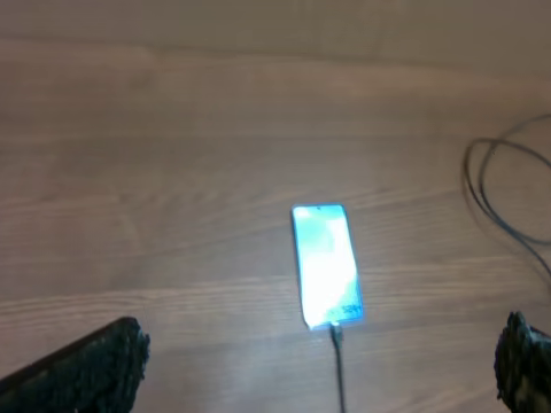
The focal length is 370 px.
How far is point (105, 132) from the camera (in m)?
0.501
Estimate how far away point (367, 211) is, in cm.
54.8
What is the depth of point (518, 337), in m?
0.090
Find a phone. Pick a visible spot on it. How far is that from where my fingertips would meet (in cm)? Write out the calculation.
Where the fingertips would meet: at (323, 339), depth ≈ 9.5 cm
Phone: at (332, 305), depth ≈ 47.4 cm
Ahead = object depth - fingertip depth = 47.4 - 9.5 = 37.9 cm
Right of the fingertips ≈ 0.8 cm
Down from the fingertips ≈ 9.1 cm
Straight-line distance = √(ahead² + right² + down²) = √(37.9² + 0.8² + 9.1²) = 39.0 cm
